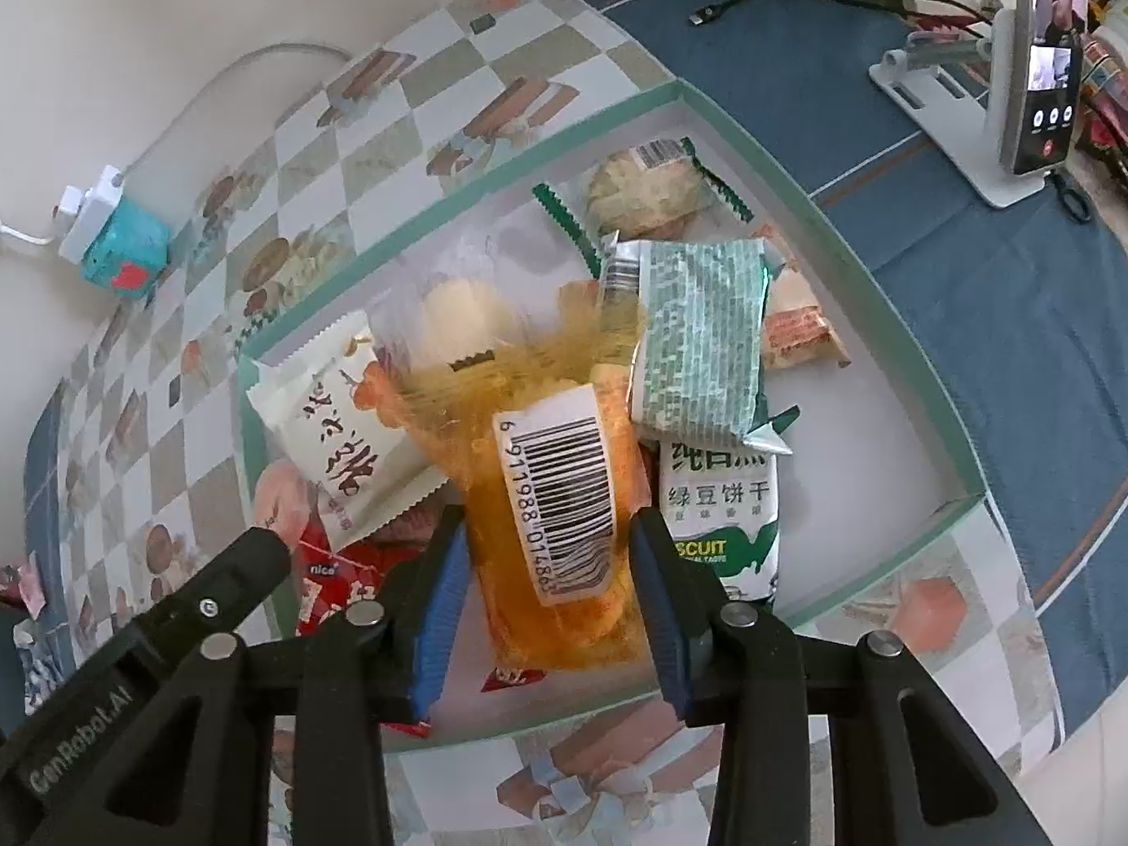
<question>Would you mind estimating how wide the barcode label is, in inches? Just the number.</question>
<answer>1.0</answer>
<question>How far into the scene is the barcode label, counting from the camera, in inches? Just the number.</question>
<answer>4.7</answer>
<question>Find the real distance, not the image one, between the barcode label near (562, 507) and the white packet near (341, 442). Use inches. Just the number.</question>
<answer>4.0</answer>
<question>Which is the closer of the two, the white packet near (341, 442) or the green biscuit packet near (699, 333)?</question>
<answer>green biscuit packet</answer>
